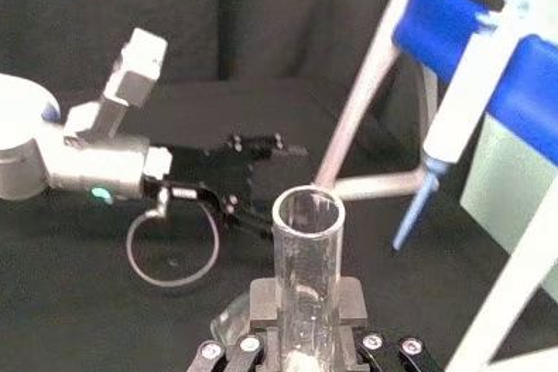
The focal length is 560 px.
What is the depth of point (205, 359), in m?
0.13
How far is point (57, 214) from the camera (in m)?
0.62
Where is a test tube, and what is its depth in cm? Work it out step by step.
Position in the image: (310, 214)
Edge pixels: (277, 297), (338, 297)
Size in the image = 338 - 277 = 61 px
Real size ~ 1.5 cm
Depth = focal length * real size / size in the image = 560 * 1.5 / 61 = 13.8 cm
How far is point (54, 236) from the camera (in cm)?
58.5
